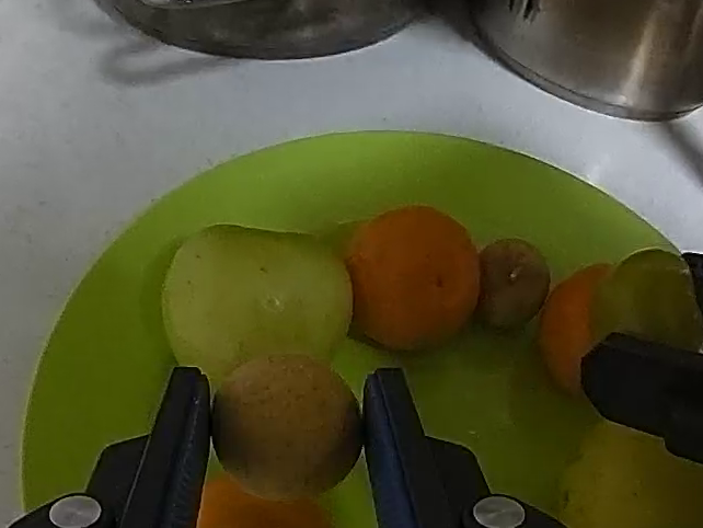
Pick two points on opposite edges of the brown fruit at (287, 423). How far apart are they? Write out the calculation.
Physical size ≈ 2.6 cm
Edges: (287, 355), (287, 500)
Size in the image = 500 - 355 = 145 px
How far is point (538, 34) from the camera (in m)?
0.284
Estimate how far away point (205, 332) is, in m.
0.163
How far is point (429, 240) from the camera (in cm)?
18.3
